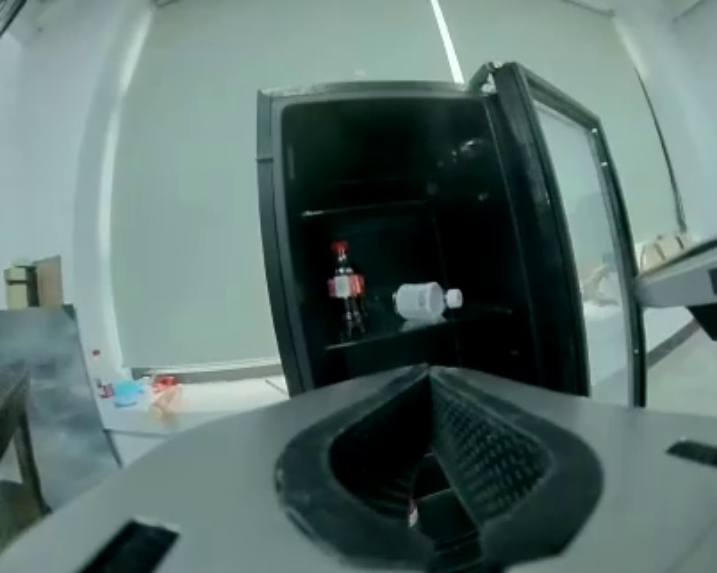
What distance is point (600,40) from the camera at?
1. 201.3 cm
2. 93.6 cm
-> 2
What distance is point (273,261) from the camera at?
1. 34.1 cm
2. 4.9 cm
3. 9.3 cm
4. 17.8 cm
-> 1
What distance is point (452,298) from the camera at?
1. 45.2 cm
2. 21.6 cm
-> 1
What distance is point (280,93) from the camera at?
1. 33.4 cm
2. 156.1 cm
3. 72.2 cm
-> 1
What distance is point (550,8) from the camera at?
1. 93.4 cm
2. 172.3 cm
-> 1
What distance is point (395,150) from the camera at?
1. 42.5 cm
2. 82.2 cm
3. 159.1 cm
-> 1
